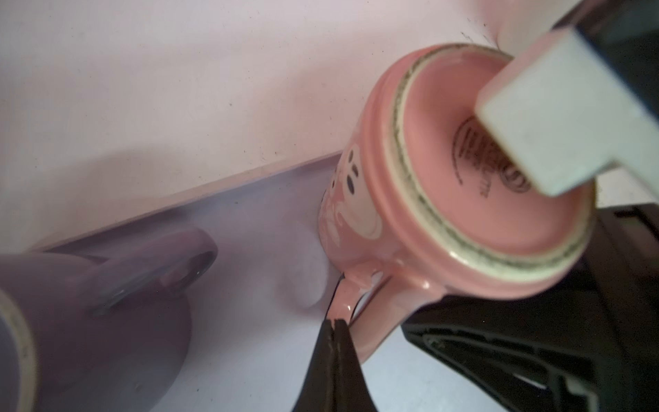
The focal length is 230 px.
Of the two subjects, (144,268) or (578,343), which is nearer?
(578,343)

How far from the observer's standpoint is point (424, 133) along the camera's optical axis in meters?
0.07

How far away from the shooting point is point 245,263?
0.16 m

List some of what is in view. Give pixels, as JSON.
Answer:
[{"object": "mug", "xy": [465, 172]}]

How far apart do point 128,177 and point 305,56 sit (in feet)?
0.56

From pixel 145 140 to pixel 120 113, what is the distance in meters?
0.03

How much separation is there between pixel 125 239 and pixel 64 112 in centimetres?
10.2

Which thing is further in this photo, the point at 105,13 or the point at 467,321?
the point at 105,13

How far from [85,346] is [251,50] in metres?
0.22

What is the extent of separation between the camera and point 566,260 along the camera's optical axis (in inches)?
2.59

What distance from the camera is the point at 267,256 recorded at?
0.16m

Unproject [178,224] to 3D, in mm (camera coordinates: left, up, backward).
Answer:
(102, -12, -158)

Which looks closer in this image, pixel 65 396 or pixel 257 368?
pixel 65 396

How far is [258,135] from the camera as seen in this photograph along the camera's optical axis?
0.19 m

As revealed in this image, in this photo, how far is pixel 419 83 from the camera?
0.238 ft

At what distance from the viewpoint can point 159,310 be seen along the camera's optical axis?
0.12 m

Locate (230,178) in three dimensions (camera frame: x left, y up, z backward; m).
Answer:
(0.074, 0.019, -0.174)

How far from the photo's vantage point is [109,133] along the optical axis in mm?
168
